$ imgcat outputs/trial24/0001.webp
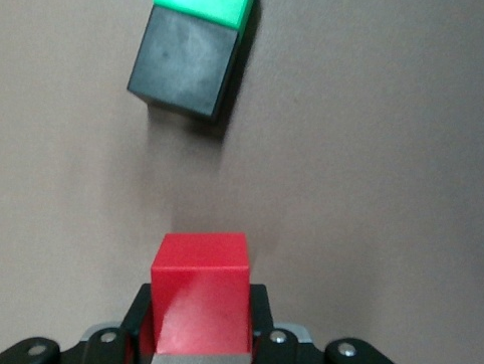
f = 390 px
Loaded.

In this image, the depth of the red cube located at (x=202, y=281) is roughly 0.135 m.
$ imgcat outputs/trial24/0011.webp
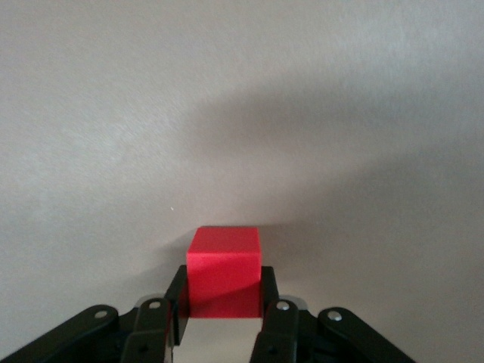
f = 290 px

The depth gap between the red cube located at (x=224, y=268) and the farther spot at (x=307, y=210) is 0.031 m.
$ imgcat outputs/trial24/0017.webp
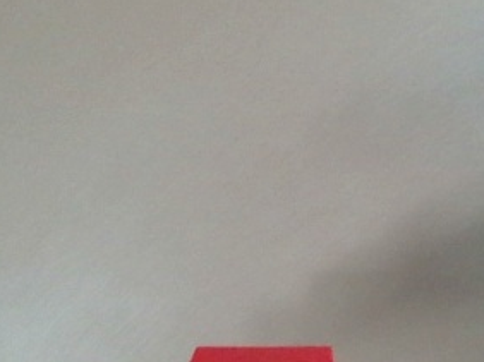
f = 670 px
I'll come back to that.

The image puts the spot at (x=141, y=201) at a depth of 0.290 m.
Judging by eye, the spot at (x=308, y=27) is 0.287 m from the camera.
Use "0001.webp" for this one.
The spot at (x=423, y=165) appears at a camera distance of 0.189 m.
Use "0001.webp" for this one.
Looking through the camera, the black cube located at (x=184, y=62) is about 0.156 m away.
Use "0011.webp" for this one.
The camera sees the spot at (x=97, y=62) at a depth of 0.156 m.
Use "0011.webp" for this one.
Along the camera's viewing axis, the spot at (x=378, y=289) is 0.179 m out.
